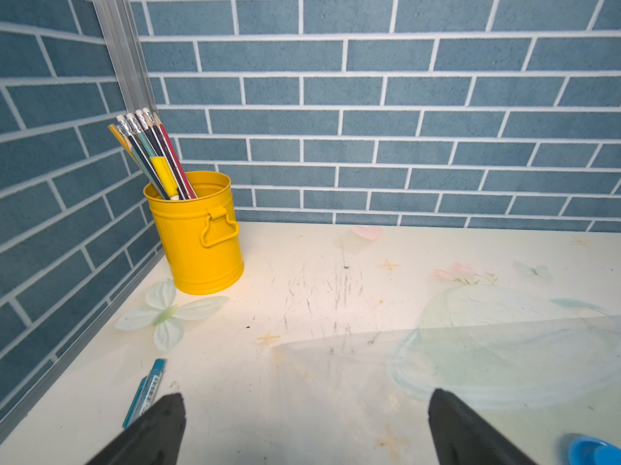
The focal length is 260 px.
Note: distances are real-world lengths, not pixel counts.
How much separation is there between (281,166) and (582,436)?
0.472 m

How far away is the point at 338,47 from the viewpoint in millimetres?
393

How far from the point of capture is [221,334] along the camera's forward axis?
0.937ft

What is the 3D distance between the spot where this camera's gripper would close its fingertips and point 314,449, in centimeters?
14.7

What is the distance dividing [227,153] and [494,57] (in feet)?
1.456

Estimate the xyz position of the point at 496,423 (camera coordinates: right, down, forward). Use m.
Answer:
(0.154, 0.149, 0.212)

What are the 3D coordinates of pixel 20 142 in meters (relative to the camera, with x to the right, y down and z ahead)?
(-0.297, -0.086, 0.267)

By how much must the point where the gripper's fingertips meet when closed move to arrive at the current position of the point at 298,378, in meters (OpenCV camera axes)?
(-0.011, 0.077, 0.150)

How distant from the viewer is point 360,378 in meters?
0.244

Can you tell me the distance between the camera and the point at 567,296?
0.338 metres

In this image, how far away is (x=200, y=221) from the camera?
295 millimetres

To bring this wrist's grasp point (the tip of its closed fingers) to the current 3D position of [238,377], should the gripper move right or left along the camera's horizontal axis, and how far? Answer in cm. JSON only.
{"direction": "left", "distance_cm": 6.8}

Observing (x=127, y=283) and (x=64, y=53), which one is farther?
(x=127, y=283)

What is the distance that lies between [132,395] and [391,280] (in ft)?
1.027

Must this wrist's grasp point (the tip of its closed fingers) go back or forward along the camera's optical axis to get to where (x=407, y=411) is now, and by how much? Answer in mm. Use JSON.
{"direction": "forward", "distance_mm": 126}

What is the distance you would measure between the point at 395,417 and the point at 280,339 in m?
0.127

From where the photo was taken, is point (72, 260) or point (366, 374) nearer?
point (366, 374)

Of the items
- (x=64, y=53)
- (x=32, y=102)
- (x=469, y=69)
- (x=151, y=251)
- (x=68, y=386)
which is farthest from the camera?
(x=151, y=251)

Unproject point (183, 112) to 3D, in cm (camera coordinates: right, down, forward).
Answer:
(-21.9, -19.3, 45.1)

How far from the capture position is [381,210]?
1.672ft

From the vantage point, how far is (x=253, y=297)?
1.093ft

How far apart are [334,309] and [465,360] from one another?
14.3 cm

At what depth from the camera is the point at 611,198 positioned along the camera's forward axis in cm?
47.2

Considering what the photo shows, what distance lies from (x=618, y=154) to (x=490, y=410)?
1.616 feet

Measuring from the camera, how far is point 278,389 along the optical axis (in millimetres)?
235

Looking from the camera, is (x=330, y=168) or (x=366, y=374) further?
(x=330, y=168)

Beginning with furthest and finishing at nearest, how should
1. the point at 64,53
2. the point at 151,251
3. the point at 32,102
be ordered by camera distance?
the point at 151,251, the point at 64,53, the point at 32,102
